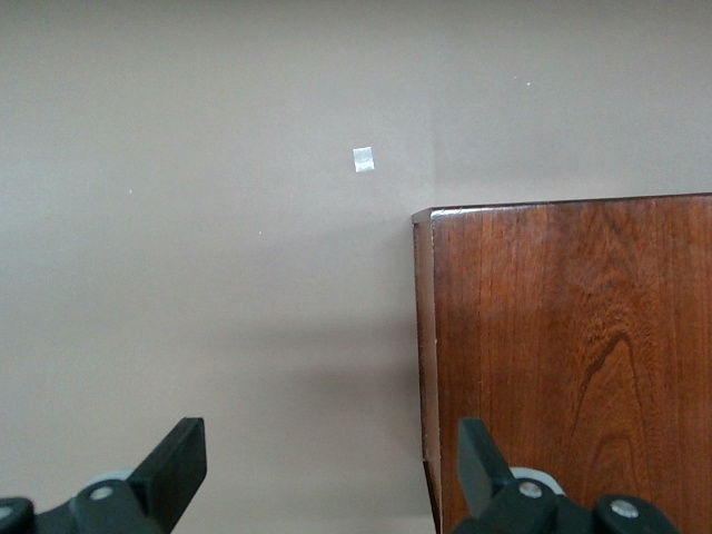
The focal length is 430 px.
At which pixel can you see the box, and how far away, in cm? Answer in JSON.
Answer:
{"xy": [567, 356], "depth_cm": 36.2}

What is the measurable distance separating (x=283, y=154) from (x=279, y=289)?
0.18 m

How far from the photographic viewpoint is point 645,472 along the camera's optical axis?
1.211 ft

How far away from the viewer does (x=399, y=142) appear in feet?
1.81

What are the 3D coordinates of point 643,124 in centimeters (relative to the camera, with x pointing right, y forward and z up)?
(35.9, 54.0, 18.7)

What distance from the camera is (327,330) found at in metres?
0.57

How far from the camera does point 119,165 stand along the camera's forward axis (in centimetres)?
56.3

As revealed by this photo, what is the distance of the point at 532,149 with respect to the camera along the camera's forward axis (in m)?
0.55

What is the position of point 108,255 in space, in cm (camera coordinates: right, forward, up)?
(-33.6, 57.4, 2.2)

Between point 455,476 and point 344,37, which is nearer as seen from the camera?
point 455,476

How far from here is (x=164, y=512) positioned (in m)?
0.12

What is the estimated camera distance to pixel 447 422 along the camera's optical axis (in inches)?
14.55

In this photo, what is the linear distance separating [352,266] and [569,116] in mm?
335

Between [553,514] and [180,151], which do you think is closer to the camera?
[553,514]

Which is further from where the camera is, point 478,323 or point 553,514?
point 478,323

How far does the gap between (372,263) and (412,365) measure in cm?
14.6

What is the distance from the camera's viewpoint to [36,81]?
1.826 feet

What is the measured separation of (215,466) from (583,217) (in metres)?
0.55
